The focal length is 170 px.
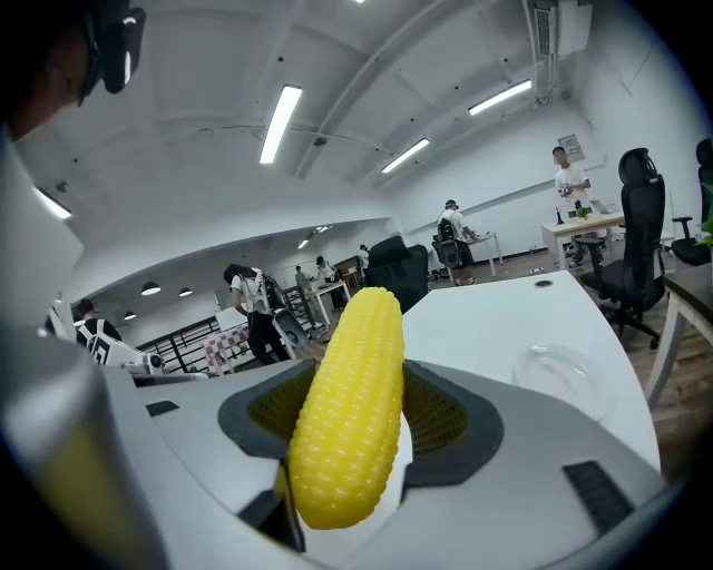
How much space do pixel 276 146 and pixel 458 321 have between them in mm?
2704

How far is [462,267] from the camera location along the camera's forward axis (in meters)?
2.771

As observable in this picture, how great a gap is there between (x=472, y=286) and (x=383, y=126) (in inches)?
151.08

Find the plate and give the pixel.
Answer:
[562, 374]

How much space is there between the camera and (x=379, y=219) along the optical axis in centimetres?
544.8

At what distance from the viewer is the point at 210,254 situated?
4.307 m

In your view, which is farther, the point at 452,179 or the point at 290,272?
the point at 290,272

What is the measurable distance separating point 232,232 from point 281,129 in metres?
2.172

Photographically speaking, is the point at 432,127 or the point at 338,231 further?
the point at 338,231

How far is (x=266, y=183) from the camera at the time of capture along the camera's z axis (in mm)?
3208

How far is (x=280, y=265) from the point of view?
5604mm

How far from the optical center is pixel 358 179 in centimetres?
441.8

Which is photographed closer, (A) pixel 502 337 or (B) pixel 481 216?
(A) pixel 502 337

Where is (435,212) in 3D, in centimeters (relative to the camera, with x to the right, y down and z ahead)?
(218.3, -188.0, 438.0)

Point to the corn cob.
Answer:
[350, 416]

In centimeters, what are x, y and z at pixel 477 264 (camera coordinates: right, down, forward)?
(309.7, -35.9, 385.7)

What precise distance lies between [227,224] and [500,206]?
19.482 ft

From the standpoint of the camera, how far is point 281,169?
333.0 cm

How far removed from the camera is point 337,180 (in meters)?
4.310
